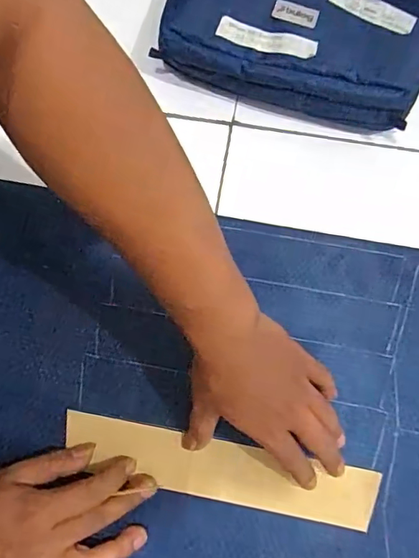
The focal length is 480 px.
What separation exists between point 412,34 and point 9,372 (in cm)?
49.5

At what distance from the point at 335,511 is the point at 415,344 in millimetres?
161

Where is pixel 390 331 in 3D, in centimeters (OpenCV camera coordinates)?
(16.7, 4.8, 44.7)

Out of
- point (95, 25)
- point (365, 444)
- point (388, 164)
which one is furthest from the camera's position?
point (388, 164)

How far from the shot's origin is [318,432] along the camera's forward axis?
38.2 cm

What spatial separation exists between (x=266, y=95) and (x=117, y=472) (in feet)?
1.236

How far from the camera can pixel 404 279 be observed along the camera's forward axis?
0.455 meters

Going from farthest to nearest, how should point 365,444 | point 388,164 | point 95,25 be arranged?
point 388,164
point 365,444
point 95,25

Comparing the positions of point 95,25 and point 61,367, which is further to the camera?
point 61,367

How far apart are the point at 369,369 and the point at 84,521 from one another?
10.55 inches

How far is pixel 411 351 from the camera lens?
44.6 centimetres

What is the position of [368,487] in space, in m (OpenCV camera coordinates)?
(0.132, 0.171, 0.409)

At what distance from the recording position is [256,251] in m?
0.457

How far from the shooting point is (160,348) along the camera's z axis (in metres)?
0.445

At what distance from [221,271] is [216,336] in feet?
0.144

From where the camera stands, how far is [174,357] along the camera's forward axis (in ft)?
1.455

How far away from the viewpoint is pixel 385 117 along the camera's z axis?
46.2 cm

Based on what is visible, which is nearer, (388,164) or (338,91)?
(338,91)

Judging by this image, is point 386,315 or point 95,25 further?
point 386,315

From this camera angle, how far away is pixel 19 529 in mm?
359

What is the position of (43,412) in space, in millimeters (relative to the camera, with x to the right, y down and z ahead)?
(-143, 114, 421)

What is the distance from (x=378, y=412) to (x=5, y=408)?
32.1 cm

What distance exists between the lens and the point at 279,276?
455 mm
